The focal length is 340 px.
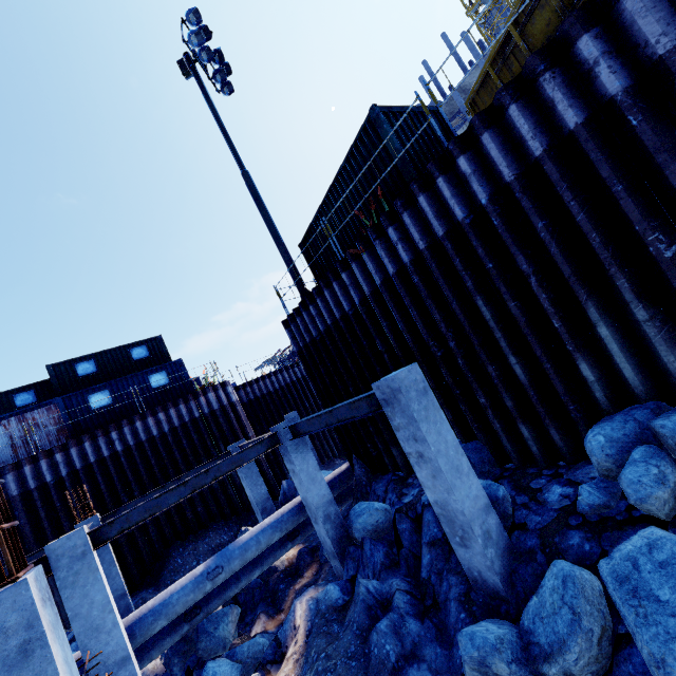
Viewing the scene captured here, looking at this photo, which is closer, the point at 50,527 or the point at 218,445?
the point at 50,527

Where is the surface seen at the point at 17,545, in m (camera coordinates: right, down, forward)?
(-2.83, 1.83, 2.98)

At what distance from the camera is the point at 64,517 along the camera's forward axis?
44.1ft

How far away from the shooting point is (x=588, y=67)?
14.5 ft

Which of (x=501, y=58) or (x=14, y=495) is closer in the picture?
(x=501, y=58)

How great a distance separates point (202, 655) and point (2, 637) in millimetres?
8944

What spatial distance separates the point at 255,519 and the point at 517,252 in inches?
646

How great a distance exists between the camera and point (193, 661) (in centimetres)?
885

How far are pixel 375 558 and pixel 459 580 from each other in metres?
2.54

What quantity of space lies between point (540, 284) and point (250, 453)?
759cm

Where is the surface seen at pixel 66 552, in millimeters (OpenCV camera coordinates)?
(-5054, 3994, 6281)

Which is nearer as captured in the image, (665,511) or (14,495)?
(665,511)

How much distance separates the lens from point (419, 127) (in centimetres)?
864

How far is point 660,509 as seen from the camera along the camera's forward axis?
4.02 meters

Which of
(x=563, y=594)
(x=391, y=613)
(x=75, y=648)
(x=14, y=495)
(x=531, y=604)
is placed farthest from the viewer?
(x=14, y=495)

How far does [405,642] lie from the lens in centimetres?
545

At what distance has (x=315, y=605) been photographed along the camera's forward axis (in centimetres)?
770

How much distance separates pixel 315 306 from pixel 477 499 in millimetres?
7006

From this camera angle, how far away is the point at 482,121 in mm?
5539

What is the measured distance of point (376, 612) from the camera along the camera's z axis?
6328 millimetres

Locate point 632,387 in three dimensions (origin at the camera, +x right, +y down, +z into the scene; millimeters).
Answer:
(4399, 735, 5055)

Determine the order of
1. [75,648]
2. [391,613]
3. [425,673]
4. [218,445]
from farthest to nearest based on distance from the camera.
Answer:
[218,445], [75,648], [391,613], [425,673]

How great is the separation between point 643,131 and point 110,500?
19323mm
